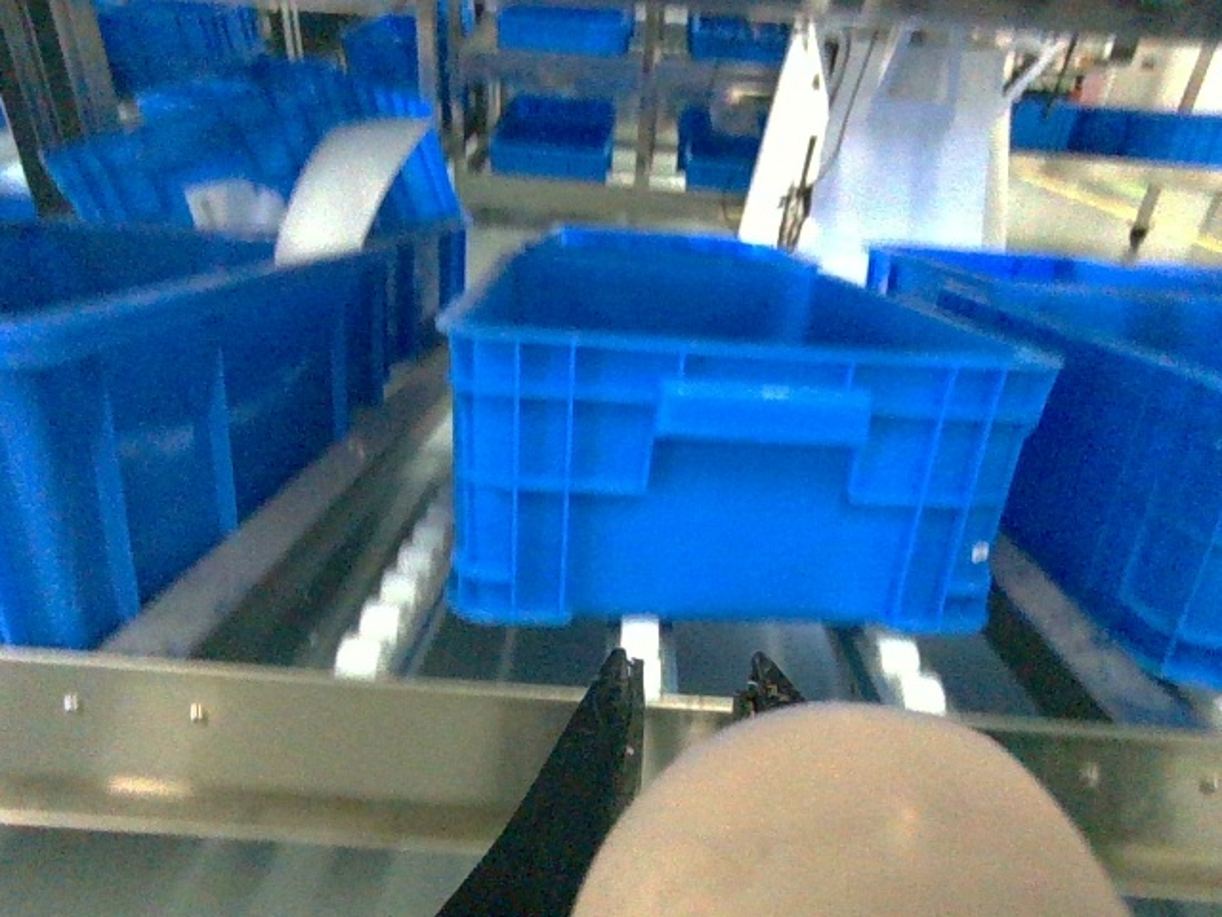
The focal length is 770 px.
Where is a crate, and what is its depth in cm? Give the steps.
Location: (707, 428)
Edges: (455, 425), (1024, 435)
Size in pixels = √((1024 - 455)² + (435 - 425)²) = 569 px
Real size ≈ 29.7 cm
Distance from the camera = focal length · real size / size in pixels = 770 · 29.7 / 569 = 40.2 cm
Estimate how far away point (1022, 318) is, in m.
0.571
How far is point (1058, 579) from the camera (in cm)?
49.8
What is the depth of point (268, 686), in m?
0.347
